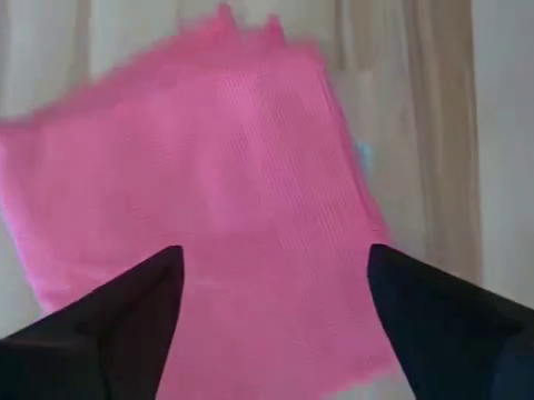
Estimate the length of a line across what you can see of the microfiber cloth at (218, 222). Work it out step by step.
Real size ≈ 15.8 cm
Endpoints: (35, 291), (358, 170)
Size in the image = sqrt((358 - 35)^2 + (291 - 170)^2) = 345 px
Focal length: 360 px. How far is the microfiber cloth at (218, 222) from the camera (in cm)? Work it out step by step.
Depth = focal length * real size / size in the image = 360 * 15.8 / 345 = 16.5 cm
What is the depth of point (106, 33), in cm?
17.6
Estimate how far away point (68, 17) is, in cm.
17.9
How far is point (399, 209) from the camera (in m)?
0.16
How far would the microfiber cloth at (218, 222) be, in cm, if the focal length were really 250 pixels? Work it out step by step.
Depth = focal length * real size / size in the image = 250 * 15.8 / 345 = 11.4 cm
